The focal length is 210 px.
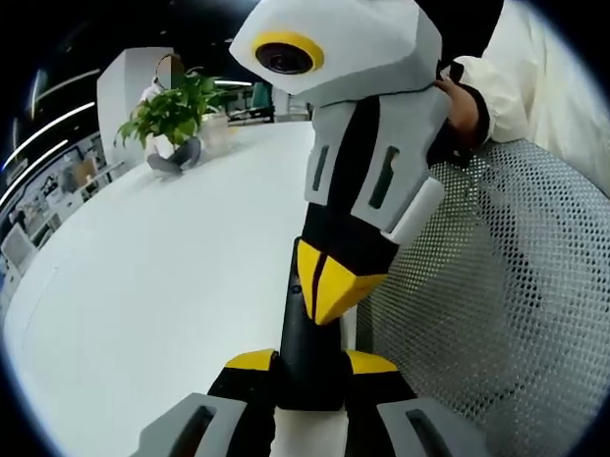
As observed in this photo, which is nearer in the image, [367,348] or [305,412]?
[305,412]

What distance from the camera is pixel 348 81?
0.219 feet

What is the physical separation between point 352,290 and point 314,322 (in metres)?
0.040

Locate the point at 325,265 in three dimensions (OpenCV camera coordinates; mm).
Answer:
(10, 18, 97)

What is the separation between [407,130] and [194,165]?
607mm

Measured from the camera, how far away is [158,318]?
0.451ft

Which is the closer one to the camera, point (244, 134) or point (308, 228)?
point (308, 228)

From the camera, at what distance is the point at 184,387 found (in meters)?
0.091

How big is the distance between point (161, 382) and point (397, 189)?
0.610ft

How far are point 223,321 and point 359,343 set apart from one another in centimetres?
10.3

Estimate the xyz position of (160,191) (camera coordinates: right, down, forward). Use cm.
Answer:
(-33.4, -9.3, 39.1)

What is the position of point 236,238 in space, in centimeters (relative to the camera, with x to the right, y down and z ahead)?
(-7.8, 1.1, 22.7)

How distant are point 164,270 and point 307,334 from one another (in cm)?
17.9

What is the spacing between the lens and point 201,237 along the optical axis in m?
0.232

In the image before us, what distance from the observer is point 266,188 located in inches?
13.25

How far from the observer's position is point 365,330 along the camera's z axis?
13.0 centimetres

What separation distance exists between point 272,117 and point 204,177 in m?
1.488

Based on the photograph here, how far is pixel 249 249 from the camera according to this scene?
0.210m

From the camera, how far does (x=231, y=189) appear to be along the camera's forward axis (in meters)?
0.346

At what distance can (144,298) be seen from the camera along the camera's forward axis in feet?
0.505

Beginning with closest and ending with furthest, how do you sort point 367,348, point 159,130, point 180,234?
point 367,348
point 180,234
point 159,130

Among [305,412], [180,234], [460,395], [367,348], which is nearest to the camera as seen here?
[460,395]

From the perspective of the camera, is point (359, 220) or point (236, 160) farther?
point (236, 160)
